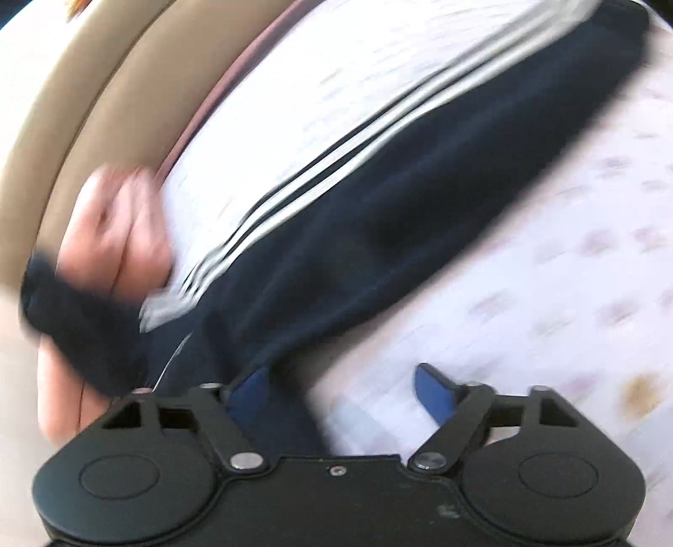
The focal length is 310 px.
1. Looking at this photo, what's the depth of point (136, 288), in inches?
about 15.7in
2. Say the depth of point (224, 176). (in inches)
about 17.1in
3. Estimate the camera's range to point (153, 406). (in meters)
about 0.076m
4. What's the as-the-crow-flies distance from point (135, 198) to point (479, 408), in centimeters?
about 66.9cm
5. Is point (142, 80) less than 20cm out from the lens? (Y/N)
N
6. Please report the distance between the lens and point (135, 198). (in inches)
about 20.4in
